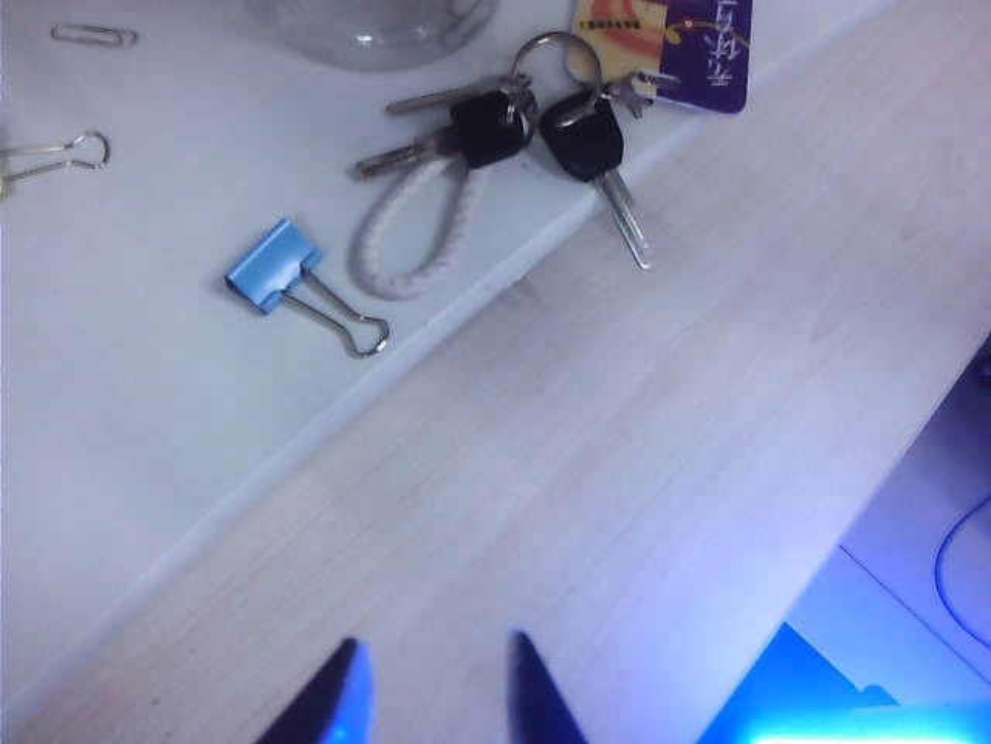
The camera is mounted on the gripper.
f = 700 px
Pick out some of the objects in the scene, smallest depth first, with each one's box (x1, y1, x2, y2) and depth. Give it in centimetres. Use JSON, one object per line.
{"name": "blue binder clip", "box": [225, 219, 390, 358], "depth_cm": 20.6}
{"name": "silver paper clip", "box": [0, 130, 110, 198], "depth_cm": 22.3}
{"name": "bunch of keys", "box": [355, 31, 650, 299], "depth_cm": 22.9}
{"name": "silver paper clip", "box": [50, 23, 138, 48], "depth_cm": 23.6}
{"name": "clear glass jar", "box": [251, 0, 497, 70], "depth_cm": 24.8}
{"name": "purple card", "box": [641, 0, 753, 113], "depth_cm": 26.2}

